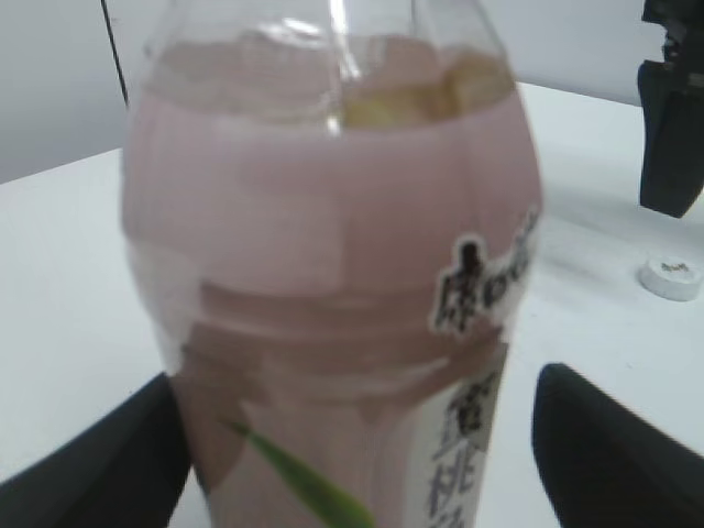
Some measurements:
> Quick one: is the white cap leftward of the tool tip?
No.
> how far till the fingertips are even with the white cap
Use centimeters.
About 16.8cm.
